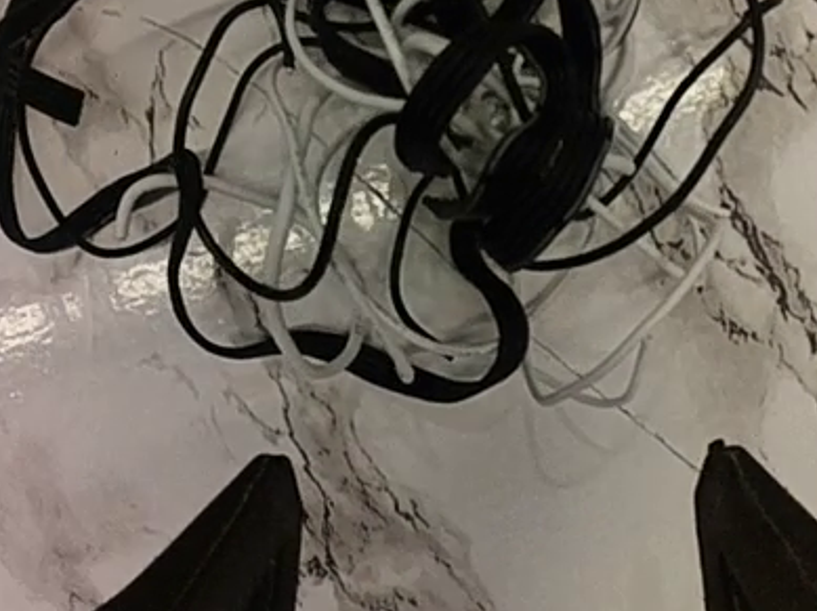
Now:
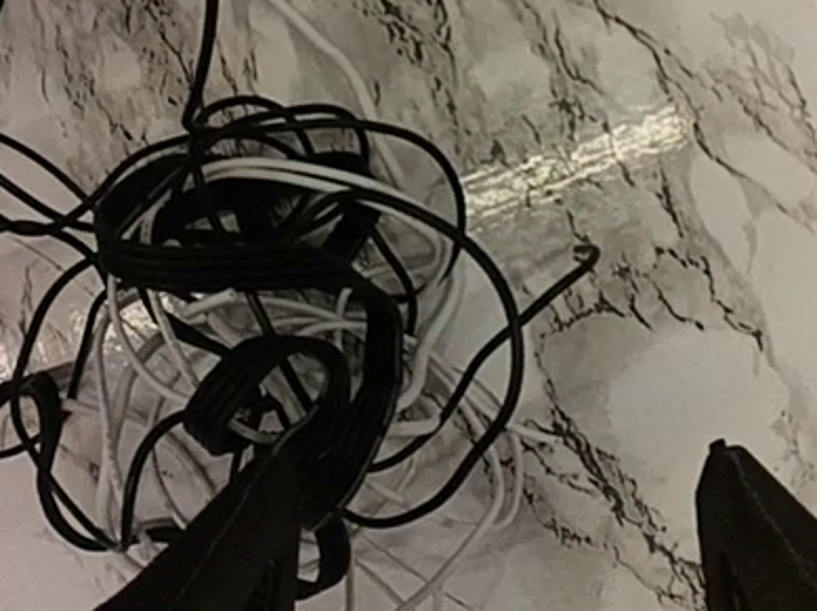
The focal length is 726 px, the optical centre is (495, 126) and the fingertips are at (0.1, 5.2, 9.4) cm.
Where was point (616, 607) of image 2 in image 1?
[779, 417]
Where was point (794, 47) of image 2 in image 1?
out of view
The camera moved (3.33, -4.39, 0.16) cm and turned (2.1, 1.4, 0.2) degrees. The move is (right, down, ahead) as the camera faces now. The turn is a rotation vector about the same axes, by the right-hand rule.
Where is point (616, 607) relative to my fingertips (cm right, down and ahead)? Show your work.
In image 1: (779, 417)
Lens distortion: too large to triangulate
Estimated depth ≈ 14.8 cm
Right of the camera ≈ 2.9 cm
Down from the camera ≈ 11.7 cm
From the fingertips = (right, down, depth) − fingertips = (2.9, 11.7, 14.8) − (0.1, 5.2, 9.4) = (2.8, 6.5, 5.4) cm
Would closing now pinch that exact spot? no
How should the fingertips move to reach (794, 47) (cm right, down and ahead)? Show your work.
In image 1: out of view, so can't triangulate
Estimated depth ≈ 17.0 cm
Right of the camera ≈ 7.5 cm
Down from the camera ≈ -2.0 cm
From the fingertips = (right, down, depth) − fingertips = (7.5, -2.0, 17.0) − (0.1, 5.2, 9.4) = (7.4, -7.2, 7.6) cm
Would closing now pinch that exact spot? no
